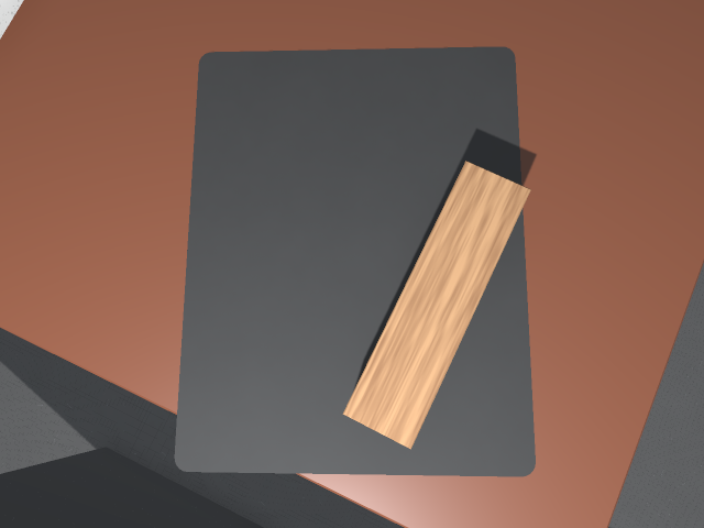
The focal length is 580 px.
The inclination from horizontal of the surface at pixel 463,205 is 0°.
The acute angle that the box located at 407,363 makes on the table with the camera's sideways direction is 64°.
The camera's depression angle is 79°.
